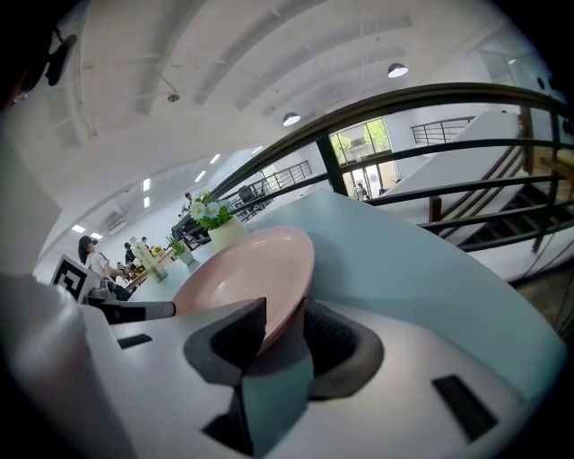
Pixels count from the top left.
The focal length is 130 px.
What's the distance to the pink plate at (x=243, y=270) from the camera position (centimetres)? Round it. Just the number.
21
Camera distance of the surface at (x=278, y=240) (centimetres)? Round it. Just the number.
20
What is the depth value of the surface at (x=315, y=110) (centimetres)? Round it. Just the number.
433
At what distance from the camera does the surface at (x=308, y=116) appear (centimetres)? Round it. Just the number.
462
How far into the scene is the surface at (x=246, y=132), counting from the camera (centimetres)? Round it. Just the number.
368
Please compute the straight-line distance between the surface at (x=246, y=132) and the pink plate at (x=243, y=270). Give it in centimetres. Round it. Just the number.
494
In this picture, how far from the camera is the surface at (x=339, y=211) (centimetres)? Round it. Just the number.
28
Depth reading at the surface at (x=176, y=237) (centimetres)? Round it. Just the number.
343
